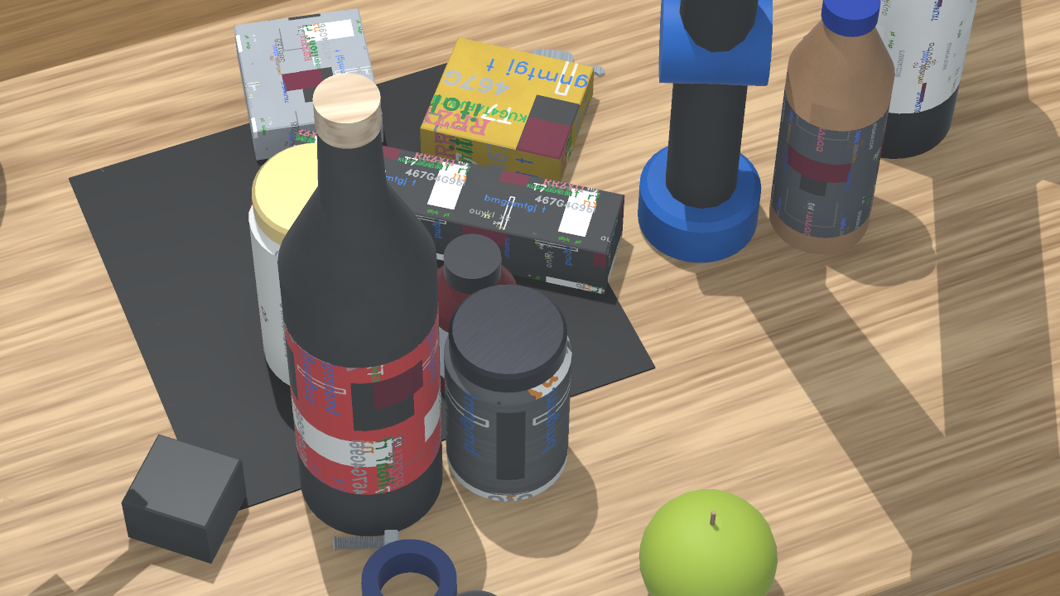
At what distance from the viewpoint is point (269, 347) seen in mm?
1430

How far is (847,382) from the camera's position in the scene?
57.28 inches

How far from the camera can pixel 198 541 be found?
4.473ft

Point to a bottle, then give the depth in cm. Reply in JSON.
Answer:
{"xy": [832, 130], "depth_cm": 142.6}

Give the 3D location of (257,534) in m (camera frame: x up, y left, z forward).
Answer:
(-0.124, 0.143, 1.391)

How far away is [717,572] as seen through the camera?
1313mm

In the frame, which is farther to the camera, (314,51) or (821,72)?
(314,51)

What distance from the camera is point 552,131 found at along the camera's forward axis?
152.8 centimetres

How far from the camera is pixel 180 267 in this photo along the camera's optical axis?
149.7cm

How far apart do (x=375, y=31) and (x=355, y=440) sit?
37.5cm

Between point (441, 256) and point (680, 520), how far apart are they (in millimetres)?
252

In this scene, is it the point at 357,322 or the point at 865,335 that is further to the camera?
the point at 865,335

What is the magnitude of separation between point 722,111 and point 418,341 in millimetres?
245

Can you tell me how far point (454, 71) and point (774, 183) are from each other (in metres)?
0.203

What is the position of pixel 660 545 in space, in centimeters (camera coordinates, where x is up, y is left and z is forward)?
(-12.4, -6.5, 132.5)

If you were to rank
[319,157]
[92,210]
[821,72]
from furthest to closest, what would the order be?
[92,210] > [821,72] > [319,157]

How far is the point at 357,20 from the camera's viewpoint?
1.580m

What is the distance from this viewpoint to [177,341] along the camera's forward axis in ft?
4.808
